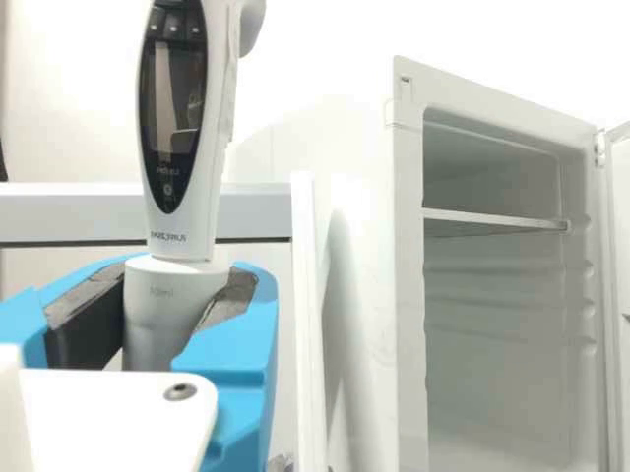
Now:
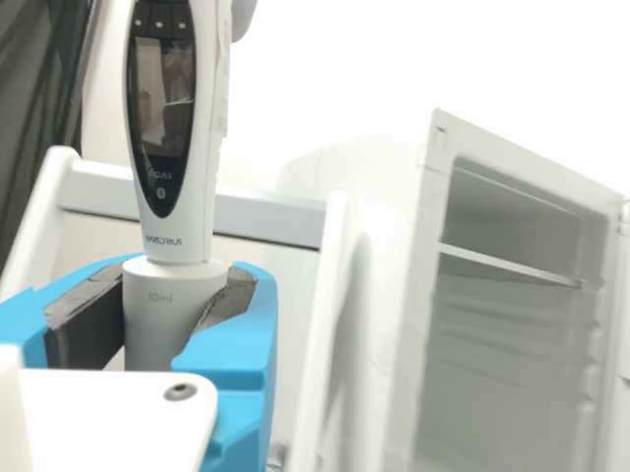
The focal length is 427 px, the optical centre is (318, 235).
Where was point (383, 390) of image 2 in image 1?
[388, 382]
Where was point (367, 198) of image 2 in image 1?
[334, 171]
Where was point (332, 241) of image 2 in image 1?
[302, 225]
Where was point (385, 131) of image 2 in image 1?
[341, 92]
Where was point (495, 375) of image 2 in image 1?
[491, 332]
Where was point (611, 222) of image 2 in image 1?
[588, 156]
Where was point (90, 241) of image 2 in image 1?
[36, 267]
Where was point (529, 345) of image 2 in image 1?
[521, 297]
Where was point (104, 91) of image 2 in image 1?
[21, 100]
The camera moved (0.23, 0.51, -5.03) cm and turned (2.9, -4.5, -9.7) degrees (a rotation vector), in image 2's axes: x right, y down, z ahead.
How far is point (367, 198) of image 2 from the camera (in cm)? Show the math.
In image 1: (334, 171)
Lens distortion: small
With the camera's turn undone = (334, 171) rotated by (-2.9, 4.5, 9.7) degrees = (376, 199)
Disparity in x = 376 - 367 = 9 px, too small to triangulate
Estimated depth ≈ 45.0 cm
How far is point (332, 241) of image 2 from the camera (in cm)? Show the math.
In image 1: (302, 225)
Lens distortion: small
With the camera's turn undone = (302, 225) rotated by (-2.9, 4.5, 9.7) degrees = (335, 247)
Disparity in y = 247 - 241 = 6 px, too small to triangulate
Estimated depth ≈ 40.6 cm
